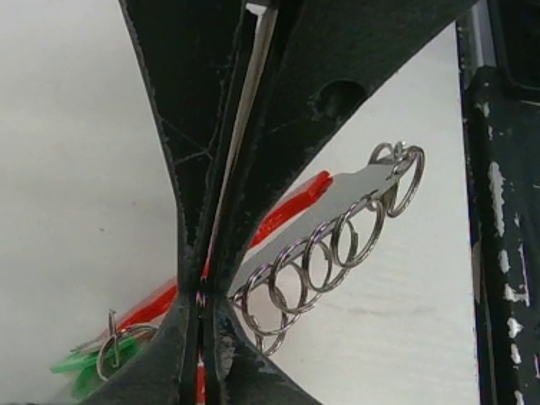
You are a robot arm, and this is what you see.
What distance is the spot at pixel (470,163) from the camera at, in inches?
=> It's roughly 12.0 in from the lens.
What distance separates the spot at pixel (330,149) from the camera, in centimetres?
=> Approximately 30.0 cm.
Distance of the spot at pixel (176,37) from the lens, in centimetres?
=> Roughly 8.2 cm from the viewpoint.
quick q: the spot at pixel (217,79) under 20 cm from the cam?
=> yep
